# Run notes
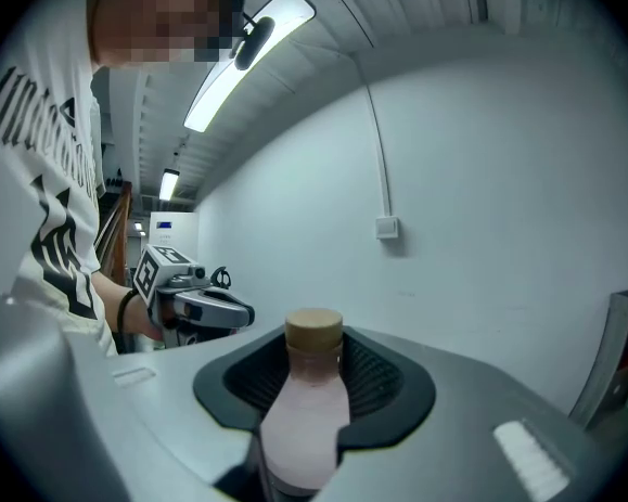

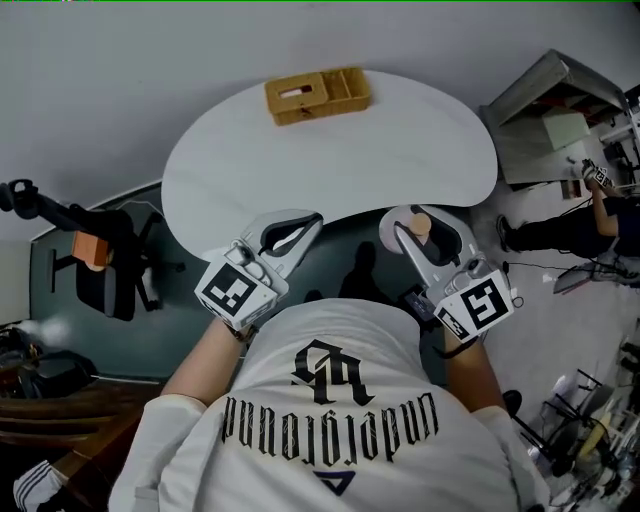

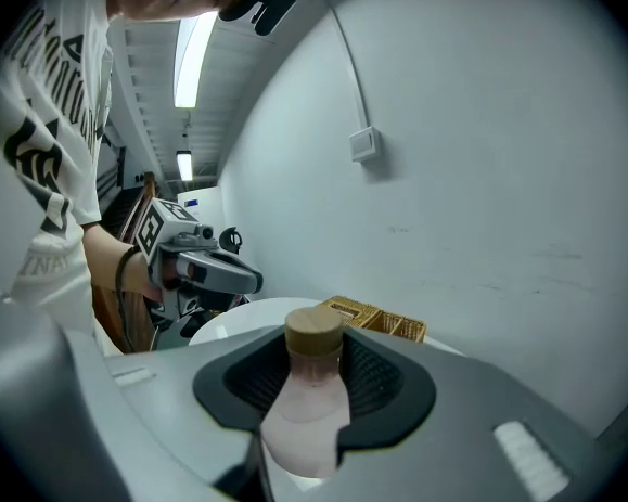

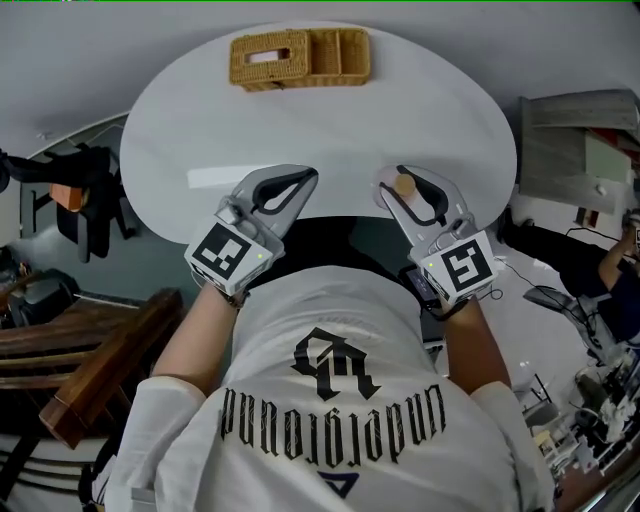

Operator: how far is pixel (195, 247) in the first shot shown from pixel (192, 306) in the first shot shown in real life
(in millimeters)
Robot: 3279 mm.
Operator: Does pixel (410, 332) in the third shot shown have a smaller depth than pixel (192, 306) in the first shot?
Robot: Nope.
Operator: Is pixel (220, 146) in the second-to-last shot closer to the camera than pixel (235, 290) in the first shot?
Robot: Nope.
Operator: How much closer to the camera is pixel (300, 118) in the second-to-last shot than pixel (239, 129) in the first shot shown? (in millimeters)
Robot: 837 mm.
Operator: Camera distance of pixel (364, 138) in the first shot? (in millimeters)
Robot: 711 mm.
